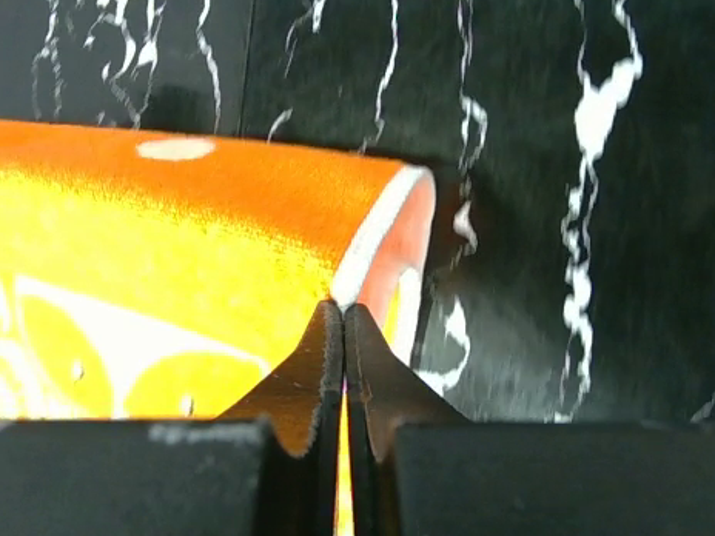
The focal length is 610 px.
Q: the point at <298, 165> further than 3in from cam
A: Yes
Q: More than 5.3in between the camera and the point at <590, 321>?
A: Yes
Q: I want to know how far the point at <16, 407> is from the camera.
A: That's 11.8in.
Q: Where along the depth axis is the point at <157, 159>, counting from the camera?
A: Approximately 7.3in.
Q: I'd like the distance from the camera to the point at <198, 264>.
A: That's 6.3in.
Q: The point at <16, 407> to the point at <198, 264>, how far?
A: About 8.0in.
